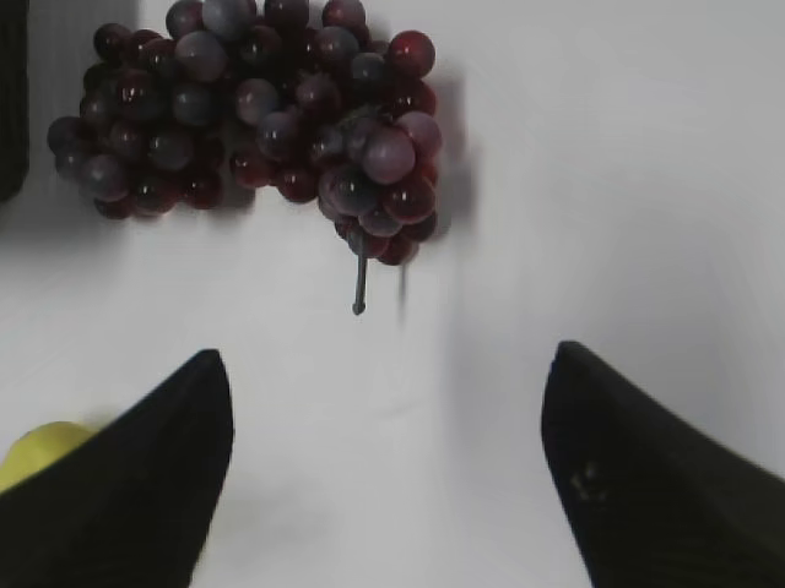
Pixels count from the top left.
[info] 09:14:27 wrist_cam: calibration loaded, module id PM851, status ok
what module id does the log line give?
it's PM851

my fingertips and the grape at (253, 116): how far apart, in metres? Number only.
0.147

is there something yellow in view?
yes, at the lower left

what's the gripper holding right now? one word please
nothing

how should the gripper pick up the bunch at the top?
grip it gently by the stem or around the middle so the round bits don't get squashed or pulled off.

